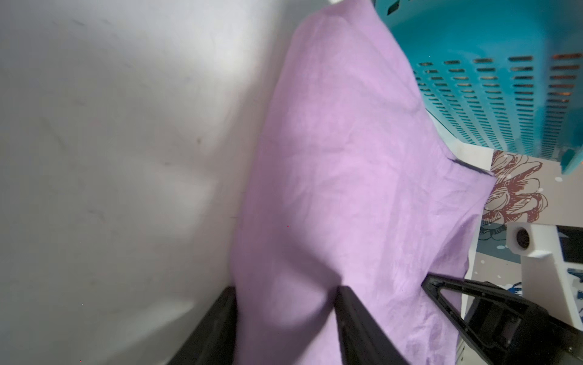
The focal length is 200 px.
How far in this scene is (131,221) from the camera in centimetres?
6.7

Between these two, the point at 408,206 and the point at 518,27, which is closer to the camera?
the point at 518,27

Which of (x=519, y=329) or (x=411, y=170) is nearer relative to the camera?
(x=411, y=170)

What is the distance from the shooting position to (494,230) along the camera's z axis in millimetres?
567

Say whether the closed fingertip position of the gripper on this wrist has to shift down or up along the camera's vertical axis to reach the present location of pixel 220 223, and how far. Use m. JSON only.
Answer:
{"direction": "up", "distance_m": 0.033}

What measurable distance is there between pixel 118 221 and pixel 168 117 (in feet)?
0.12

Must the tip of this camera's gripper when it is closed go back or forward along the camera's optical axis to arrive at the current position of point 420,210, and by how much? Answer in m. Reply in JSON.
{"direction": "forward", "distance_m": 0.065}

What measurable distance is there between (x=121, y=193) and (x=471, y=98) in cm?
20.1

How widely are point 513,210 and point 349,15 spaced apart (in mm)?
759

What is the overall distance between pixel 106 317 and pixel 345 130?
0.338 ft

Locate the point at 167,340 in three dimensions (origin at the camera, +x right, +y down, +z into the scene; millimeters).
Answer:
(-47, 58, 78)

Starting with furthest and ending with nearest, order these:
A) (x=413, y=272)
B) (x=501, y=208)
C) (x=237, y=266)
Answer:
(x=501, y=208) > (x=413, y=272) > (x=237, y=266)

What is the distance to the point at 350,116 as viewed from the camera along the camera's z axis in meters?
0.08

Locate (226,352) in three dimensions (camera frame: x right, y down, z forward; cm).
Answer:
(-2.4, 6.1, 7.7)

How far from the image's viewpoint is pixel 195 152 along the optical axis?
0.08 m

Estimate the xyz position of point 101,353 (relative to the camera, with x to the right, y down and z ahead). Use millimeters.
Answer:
(-61, 53, 66)

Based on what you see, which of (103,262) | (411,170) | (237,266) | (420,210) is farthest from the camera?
(420,210)

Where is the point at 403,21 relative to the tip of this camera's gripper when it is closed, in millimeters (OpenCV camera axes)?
(61, -128, 12)

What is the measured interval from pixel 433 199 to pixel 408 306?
0.09 meters

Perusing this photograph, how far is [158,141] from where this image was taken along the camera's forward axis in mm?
68

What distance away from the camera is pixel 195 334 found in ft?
0.22

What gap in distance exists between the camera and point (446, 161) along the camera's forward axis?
16.8 cm

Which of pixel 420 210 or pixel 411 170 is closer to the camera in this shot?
pixel 411 170

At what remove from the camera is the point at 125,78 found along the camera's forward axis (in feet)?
0.20

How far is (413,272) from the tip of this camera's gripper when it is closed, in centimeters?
14.2

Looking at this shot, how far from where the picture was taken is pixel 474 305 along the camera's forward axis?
0.20m

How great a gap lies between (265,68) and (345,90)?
0.03 m
